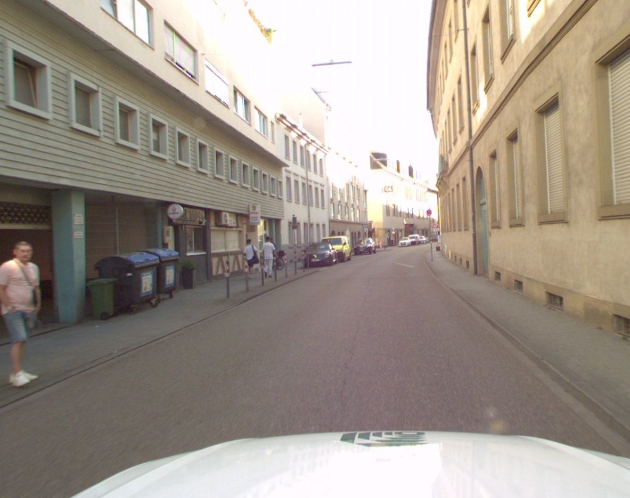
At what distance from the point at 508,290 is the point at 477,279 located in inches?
186

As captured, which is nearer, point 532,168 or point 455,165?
point 532,168

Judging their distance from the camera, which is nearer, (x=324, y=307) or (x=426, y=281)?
(x=324, y=307)

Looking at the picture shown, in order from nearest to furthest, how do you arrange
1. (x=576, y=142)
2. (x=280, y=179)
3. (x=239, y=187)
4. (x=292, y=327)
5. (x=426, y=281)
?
(x=576, y=142), (x=292, y=327), (x=426, y=281), (x=239, y=187), (x=280, y=179)

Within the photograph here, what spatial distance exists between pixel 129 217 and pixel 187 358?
1116 centimetres

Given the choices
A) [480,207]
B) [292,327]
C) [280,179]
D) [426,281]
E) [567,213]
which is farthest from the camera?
[280,179]

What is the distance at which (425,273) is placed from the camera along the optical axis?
2102 cm

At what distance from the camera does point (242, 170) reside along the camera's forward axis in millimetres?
25145

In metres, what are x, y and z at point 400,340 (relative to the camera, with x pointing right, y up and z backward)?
(1.29, -1.33, -7.55)

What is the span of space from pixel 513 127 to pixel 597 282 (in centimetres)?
551

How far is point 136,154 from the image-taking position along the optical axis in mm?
14978

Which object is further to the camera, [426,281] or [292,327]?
[426,281]

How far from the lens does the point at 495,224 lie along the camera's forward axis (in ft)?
48.4

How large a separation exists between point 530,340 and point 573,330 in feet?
2.84

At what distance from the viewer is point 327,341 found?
7.81 m

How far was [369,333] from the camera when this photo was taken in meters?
8.40

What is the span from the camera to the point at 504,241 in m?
13.6

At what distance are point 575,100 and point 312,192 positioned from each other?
36105 millimetres

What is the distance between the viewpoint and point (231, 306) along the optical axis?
44.1ft

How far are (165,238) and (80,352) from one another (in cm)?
874

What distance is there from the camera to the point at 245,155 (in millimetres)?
26001

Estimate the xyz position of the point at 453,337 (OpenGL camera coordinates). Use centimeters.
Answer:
(216, -134, -775)

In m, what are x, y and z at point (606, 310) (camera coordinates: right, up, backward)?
(4.16, -0.86, -6.94)
